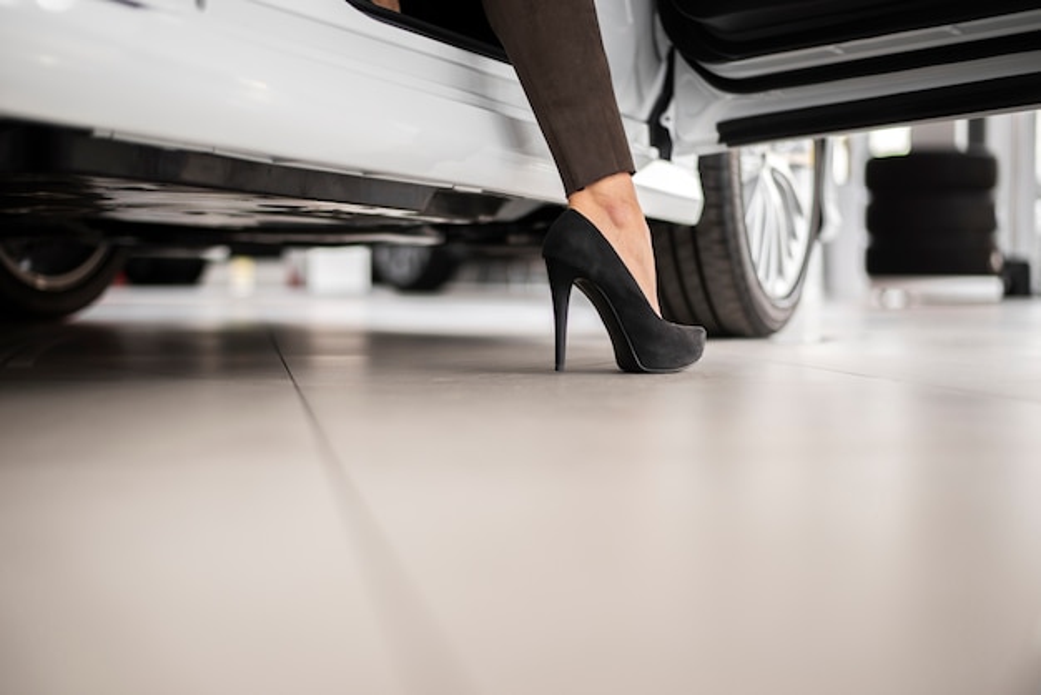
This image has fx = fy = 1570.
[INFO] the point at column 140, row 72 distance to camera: 6.0 feet
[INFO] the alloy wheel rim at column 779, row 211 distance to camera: 10.0 feet
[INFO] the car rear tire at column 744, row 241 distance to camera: 9.2 feet
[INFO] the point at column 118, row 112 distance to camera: 6.0 feet
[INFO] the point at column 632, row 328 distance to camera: 7.2 feet
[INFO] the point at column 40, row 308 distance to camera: 11.2 feet
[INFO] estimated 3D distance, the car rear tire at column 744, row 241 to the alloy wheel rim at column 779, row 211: 0.8 feet
